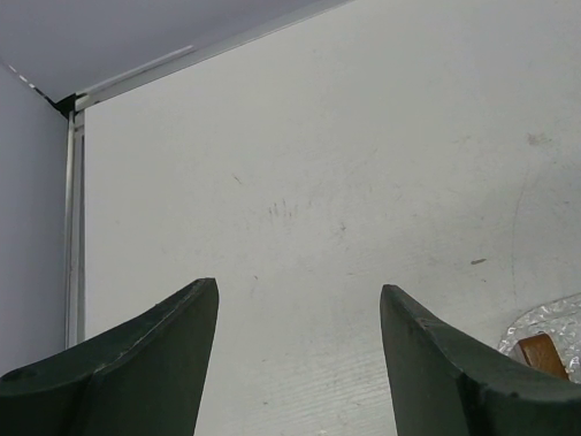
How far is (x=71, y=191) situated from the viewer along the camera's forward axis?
0.592 meters

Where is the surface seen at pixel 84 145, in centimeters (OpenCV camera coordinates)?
(-26.1, -9.1, 58.9)

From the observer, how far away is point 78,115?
632 mm

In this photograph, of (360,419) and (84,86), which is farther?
(84,86)

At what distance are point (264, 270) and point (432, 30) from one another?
1.036 ft

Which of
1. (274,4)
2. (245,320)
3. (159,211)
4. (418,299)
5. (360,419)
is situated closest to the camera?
(360,419)

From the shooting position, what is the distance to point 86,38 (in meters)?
0.580

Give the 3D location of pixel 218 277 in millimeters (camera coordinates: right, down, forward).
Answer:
(-71, 59, 449)

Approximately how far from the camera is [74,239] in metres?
0.549

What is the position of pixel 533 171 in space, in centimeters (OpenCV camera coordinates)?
(21.6, -4.1, 39.2)

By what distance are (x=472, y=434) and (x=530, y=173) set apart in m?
0.390

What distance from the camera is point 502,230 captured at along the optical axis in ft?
1.245

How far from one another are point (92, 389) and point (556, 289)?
0.370 metres

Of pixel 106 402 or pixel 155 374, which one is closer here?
pixel 106 402

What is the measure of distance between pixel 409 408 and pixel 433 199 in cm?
33.5

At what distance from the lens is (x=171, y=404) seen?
0.346ft

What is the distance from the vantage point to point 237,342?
1.361 ft

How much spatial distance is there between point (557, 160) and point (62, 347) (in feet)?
1.798

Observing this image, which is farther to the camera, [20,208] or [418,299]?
[20,208]

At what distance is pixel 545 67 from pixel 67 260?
22.03 inches

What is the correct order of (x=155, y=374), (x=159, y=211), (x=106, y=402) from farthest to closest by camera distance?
(x=159, y=211) > (x=155, y=374) > (x=106, y=402)

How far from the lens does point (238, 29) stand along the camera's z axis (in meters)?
0.595

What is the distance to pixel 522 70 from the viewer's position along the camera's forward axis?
0.437 meters
